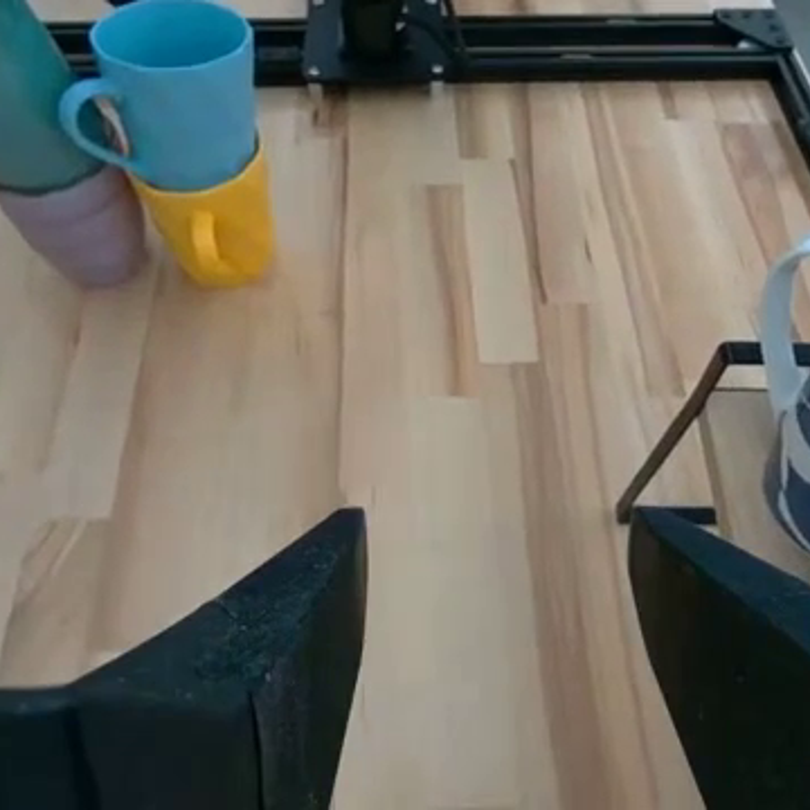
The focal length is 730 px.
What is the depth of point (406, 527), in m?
0.440
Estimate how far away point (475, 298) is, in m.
0.532
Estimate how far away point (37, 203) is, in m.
0.446
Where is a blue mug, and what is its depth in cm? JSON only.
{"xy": [169, 43], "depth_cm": 44.6}
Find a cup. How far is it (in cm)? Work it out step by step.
Location: (79, 223)
Endpoints: (27, 242), (139, 219)
Apparent size = sqrt((139 - 27)^2 + (242 - 219)^2) = 114 px
Actual size: about 7.2 cm
Depth = focal length * actual size / apparent size = 730 * 7.2 / 114 = 46.1 cm
